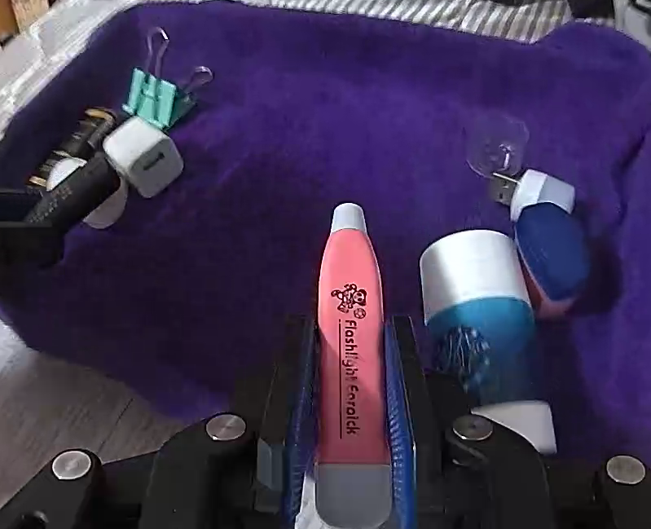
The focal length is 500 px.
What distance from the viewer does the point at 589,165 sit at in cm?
20.2

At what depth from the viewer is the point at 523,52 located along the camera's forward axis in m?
0.215

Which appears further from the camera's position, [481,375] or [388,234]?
[388,234]

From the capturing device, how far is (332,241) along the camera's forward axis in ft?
0.438

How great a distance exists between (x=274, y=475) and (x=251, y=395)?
0.071 feet

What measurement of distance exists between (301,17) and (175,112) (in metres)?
0.088

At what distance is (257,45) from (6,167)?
0.165 metres

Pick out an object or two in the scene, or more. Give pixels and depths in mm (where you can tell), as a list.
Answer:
- small USB plug (534, 191): 183 mm
- pink flashlight earpick (351, 317): 120 mm
- clear suction cup (494, 146)

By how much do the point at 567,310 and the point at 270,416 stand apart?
12.6 cm

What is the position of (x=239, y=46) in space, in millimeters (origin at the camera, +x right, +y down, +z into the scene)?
(-53, -128, 276)

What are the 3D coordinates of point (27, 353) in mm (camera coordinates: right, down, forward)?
(-141, 46, 206)

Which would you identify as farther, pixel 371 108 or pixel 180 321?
pixel 371 108

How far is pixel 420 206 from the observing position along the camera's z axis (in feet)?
0.699

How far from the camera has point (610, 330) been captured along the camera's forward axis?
0.164 meters

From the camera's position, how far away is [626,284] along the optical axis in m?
0.163

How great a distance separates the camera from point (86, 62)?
27.5 cm

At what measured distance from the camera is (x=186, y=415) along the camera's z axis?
0.175m
